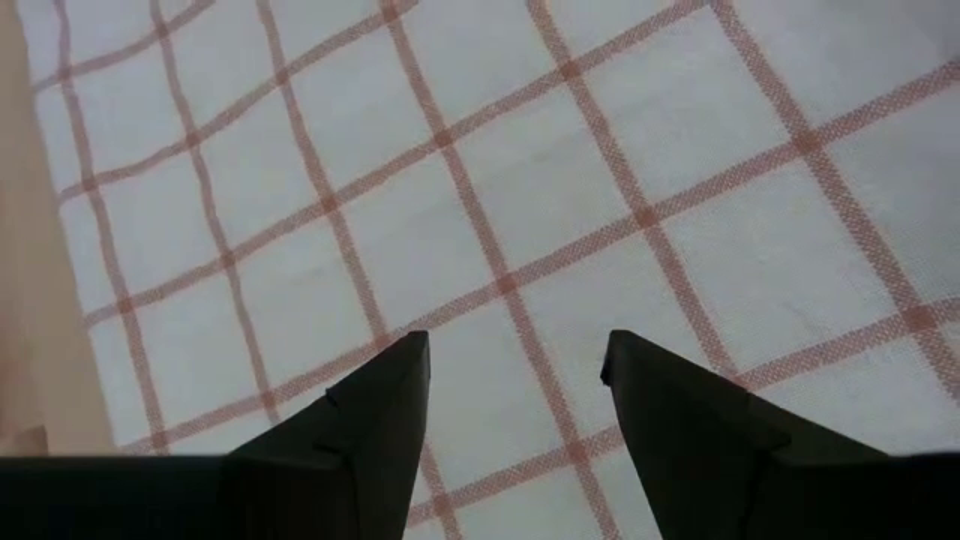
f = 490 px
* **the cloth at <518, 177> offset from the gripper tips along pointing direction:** 9.7 cm
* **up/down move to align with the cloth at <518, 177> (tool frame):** up: 2.3 cm
